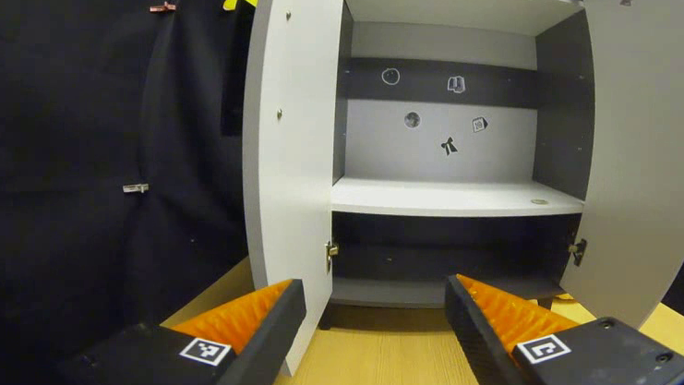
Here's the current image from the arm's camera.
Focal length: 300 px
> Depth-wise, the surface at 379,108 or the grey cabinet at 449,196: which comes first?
the grey cabinet at 449,196
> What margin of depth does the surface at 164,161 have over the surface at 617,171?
59.0 centimeters
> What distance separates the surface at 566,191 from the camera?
49.8 centimeters
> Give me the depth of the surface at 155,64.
78.2 centimeters
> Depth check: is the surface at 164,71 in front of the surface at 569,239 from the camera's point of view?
nope
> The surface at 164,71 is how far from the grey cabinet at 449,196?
98.9 centimeters
